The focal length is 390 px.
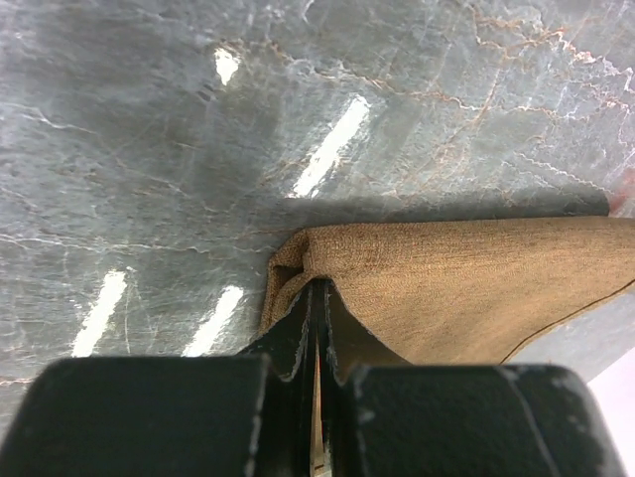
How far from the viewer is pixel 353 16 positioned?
3.66 inches

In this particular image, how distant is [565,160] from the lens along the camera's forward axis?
0.178 metres

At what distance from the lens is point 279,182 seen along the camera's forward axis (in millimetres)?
115

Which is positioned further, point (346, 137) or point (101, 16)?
point (346, 137)

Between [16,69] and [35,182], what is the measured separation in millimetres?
24

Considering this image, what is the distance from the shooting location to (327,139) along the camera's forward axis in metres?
0.113

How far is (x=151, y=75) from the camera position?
0.270 feet

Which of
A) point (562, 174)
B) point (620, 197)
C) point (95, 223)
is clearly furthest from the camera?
point (620, 197)

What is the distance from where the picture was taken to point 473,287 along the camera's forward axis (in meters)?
0.191

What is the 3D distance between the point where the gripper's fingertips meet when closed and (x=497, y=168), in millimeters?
88

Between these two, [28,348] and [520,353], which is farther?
[520,353]

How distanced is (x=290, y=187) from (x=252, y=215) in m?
0.014

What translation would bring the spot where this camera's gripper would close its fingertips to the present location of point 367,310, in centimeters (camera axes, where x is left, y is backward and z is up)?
(-2.1, -2.0, -1.2)

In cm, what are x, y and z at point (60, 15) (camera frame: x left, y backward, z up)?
(4.8, -7.0, 4.1)

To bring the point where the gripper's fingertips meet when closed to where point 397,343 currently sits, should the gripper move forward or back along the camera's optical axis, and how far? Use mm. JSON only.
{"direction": "forward", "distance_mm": 65}

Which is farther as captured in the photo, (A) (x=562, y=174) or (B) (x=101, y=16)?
(A) (x=562, y=174)

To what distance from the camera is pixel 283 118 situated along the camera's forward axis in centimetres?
10.2

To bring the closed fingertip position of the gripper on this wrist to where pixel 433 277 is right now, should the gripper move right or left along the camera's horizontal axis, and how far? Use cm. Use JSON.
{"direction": "right", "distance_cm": 4.9}

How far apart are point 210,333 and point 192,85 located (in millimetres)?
91

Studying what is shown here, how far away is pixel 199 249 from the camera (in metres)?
0.118

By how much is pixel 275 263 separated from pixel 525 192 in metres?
0.123

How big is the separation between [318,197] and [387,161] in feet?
0.085

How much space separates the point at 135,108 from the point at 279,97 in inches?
1.33

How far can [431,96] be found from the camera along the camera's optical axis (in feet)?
0.391

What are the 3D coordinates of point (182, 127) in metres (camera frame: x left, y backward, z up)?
(0.034, -0.092, 0.027)

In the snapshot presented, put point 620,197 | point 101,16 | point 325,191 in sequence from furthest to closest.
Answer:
point 620,197
point 325,191
point 101,16

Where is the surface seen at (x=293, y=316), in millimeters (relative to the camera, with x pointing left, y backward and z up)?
(8, -105, -20)
